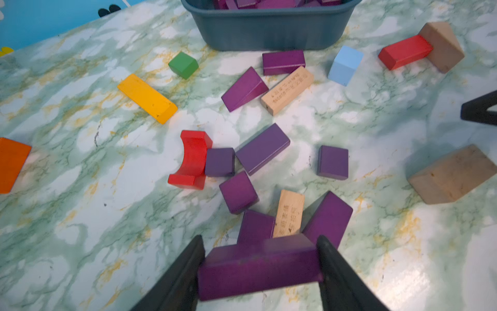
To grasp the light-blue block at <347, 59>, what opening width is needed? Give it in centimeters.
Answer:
2.9 centimeters
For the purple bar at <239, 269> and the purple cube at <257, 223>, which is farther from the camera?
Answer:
the purple cube
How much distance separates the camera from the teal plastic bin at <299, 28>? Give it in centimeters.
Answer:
23.2 centimeters
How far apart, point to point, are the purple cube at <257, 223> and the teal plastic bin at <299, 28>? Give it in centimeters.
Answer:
23.0 centimeters
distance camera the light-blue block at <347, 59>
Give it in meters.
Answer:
0.221 meters
